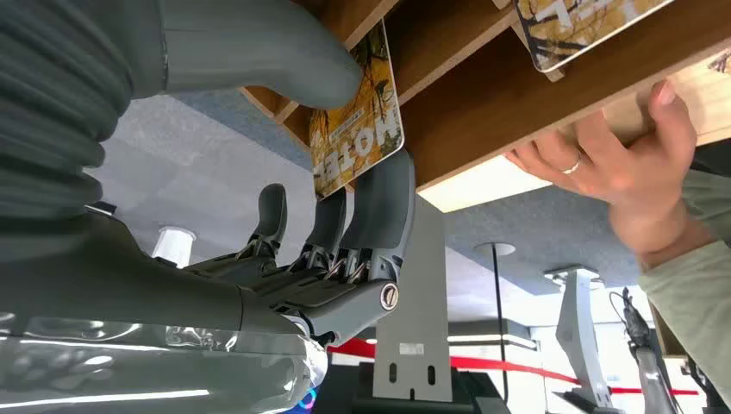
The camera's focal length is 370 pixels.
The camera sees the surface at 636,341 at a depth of 155 cm.
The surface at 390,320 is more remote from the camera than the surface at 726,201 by 52 cm.
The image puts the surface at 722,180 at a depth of 56 cm.
